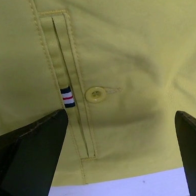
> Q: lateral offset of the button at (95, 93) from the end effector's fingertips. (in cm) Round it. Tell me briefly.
2 cm to the left, roughly.
